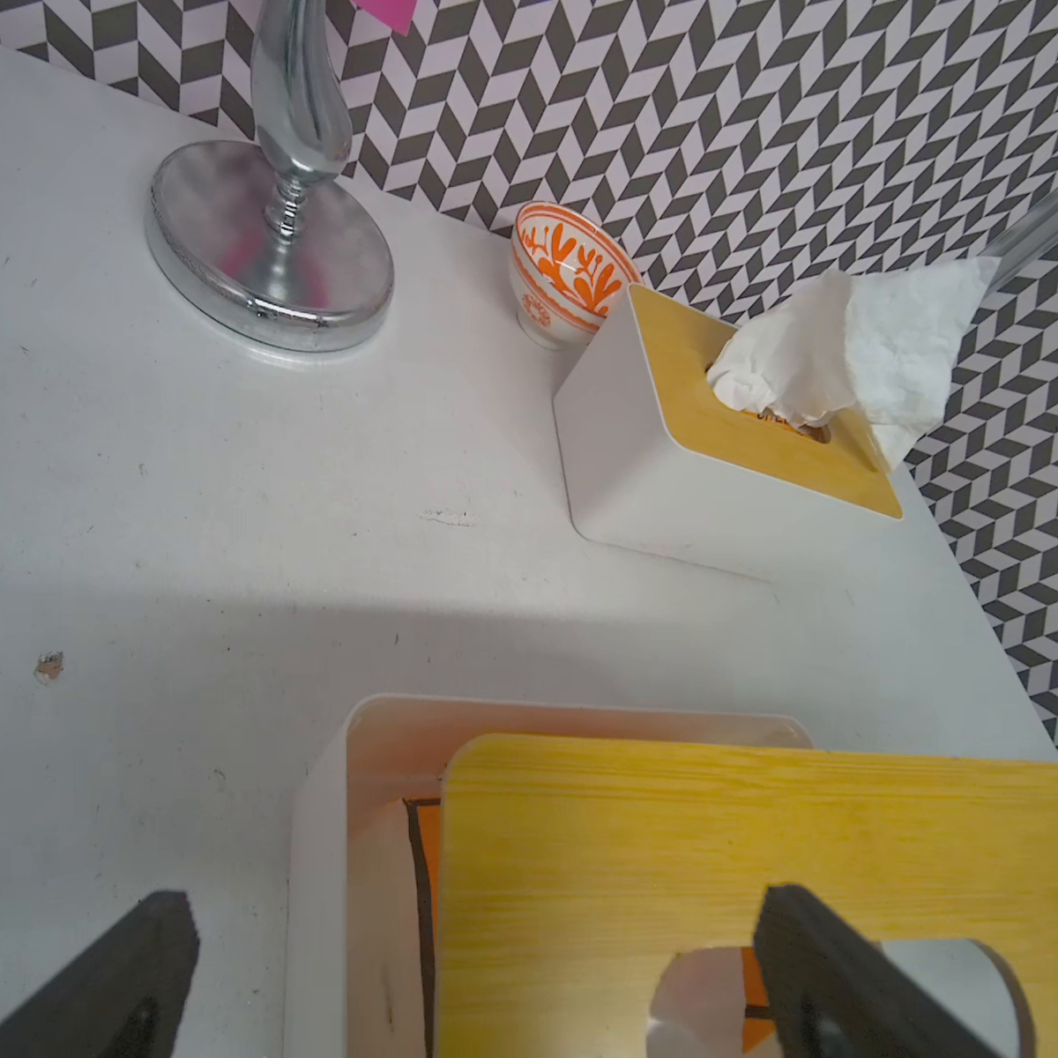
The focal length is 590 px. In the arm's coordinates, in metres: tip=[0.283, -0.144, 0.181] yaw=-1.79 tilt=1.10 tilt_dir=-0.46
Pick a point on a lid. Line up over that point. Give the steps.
Lid: at (743, 826)
Going straight down, the gripper lands at: (263, 948)
Offset right in the picture ≈ 0.097 m
Offset up in the picture ≈ 0.024 m
Picture right, in the arm's axes = (cos(yaw), sin(yaw)) = (cos(-1.79), sin(-1.79)) = (-0.217, -0.976)
Picture up, in the arm's axes = (-sin(yaw), cos(yaw)) = (0.976, -0.217)
Move = offset right × picture right + offset up × picture up = 0.097 × (-0.217, -0.976) + 0.024 × (0.976, -0.217) = (0.002, -0.100) m
New position = tip + move = (0.283, -0.144) + (0.002, -0.100) = (0.285, -0.244) m
Distance to move = √(0.002² + (-0.100)²) = 0.100 m
Lined up to begin with (within 0.02 m)? 0.100 ≥ 0.02, so no
